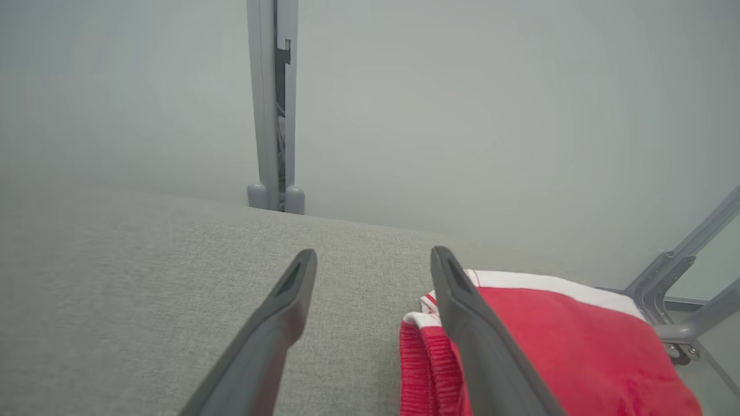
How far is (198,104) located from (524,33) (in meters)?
0.561

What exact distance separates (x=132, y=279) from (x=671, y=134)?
2.811ft

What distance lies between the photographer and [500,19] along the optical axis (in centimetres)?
43.0

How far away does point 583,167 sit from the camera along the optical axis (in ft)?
1.870

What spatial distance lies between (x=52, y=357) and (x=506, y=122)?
63.4cm

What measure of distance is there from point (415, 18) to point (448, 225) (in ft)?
1.335

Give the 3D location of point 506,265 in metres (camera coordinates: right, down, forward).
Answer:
(0.159, 0.040, 0.326)

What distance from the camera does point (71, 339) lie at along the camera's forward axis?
17.0 centimetres

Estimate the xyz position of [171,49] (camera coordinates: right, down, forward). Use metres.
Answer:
(-0.319, -0.294, 0.453)

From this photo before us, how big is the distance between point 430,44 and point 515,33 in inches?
5.29

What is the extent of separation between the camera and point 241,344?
0.221ft

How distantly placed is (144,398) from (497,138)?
1.967 feet

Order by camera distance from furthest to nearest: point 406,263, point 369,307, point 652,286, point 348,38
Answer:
point 652,286 → point 348,38 → point 406,263 → point 369,307

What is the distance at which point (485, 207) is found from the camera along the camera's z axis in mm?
635

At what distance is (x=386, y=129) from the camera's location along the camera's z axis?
1.755ft

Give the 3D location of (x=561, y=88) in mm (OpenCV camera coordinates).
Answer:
(336, -247, 486)

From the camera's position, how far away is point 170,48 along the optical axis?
0.452 meters

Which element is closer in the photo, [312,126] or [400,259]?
[400,259]

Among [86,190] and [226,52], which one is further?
[226,52]

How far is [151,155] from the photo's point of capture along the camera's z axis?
0.560m

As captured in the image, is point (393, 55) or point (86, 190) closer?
point (86, 190)

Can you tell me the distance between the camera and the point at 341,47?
0.457 metres

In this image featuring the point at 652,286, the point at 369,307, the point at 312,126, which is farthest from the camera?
the point at 652,286
